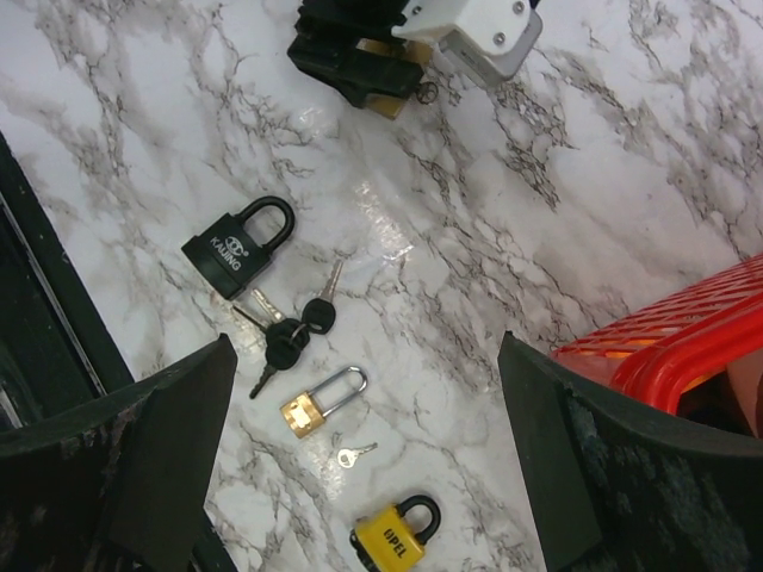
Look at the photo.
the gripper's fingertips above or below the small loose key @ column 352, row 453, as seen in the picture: above
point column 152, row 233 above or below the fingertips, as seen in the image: above
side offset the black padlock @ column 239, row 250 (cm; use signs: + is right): -10.7
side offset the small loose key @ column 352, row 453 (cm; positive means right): -2.0
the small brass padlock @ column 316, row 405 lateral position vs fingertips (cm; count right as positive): -4.8
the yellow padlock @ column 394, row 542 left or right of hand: right
